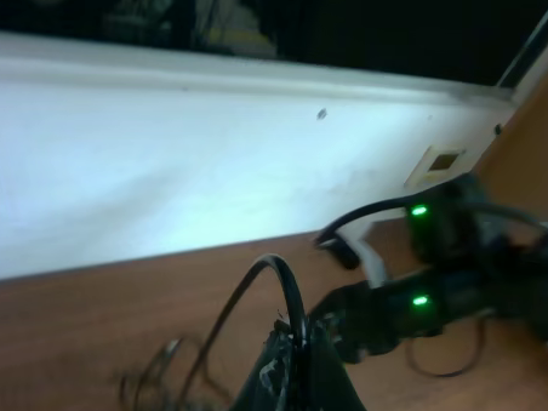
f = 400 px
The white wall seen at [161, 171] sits 0.64 metres from the camera.
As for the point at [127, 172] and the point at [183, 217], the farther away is the point at [183, 217].
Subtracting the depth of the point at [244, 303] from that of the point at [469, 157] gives 0.22 metres.
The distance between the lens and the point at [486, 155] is 0.99 metres.
